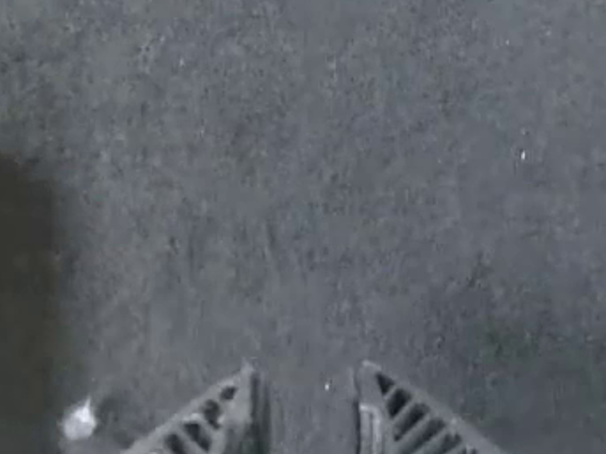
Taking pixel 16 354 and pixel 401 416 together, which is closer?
pixel 401 416

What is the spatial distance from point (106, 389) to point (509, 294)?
98 millimetres

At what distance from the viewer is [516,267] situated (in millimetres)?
191

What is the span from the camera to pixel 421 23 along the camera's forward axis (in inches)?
8.52

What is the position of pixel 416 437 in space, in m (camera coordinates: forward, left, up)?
(0.111, -0.016, -0.030)

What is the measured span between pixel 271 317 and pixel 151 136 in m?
0.058

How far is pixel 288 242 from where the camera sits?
197 millimetres

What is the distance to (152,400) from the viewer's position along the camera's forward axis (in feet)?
0.608

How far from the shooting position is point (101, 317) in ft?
0.634

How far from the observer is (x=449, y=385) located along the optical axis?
18.2 centimetres

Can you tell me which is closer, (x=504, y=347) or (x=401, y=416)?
(x=401, y=416)

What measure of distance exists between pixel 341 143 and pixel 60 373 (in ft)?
0.290

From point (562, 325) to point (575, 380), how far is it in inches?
0.52

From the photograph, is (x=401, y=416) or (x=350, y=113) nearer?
(x=401, y=416)

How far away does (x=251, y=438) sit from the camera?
4.67 inches

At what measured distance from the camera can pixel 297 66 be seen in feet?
0.703

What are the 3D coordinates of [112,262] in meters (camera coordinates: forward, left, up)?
(0.198, 0.047, -0.009)

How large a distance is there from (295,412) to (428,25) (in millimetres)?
108

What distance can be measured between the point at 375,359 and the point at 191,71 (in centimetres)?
9.0

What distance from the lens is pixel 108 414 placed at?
18.5 cm

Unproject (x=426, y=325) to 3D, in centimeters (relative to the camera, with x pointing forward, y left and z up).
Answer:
(18.7, -2.9, -2.3)
